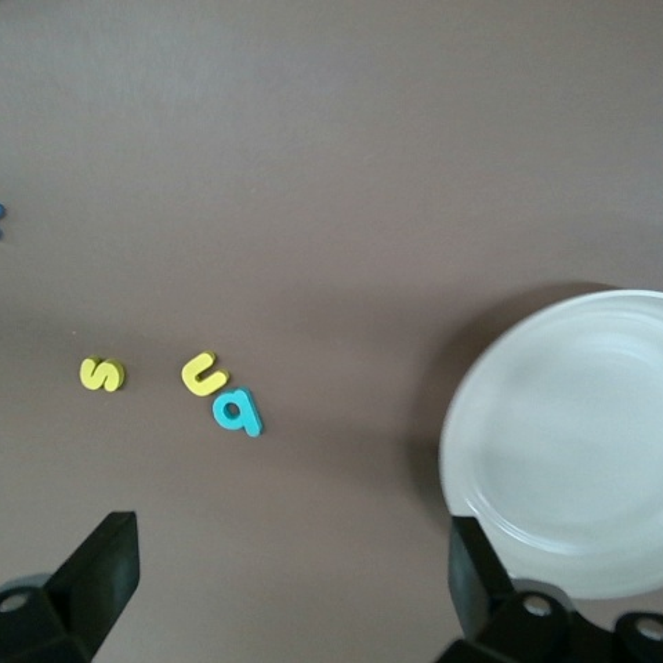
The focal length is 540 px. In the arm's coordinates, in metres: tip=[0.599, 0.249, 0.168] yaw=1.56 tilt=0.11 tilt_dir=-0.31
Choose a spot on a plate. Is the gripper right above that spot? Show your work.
Plate: at (607, 428)
Spot straight below the gripper: (322, 369)
Gap right in the picture: about 0.179 m
Gap up in the picture: about -0.040 m
Picture right, in the arm's axes = (cos(yaw), sin(yaw)) = (cos(1.56), sin(1.56)) = (0.011, 1.000)
Picture up, in the arm's axes = (-sin(yaw), cos(yaw)) = (-1.000, 0.011)
Move = gap right * picture right + gap up * picture up = 0.179 * (0.011, 1.000) + (-0.040) * (-1.000, 0.011) = (0.042, 0.179) m
Goal = tip + move = (0.599, 0.249) + (0.042, 0.179) = (0.641, 0.428) m
Length of the move = sqrt(0.042^2 + 0.179^2) = 0.184 m
Lined up (within 0.02 m)? 0.184 >= 0.02, so no
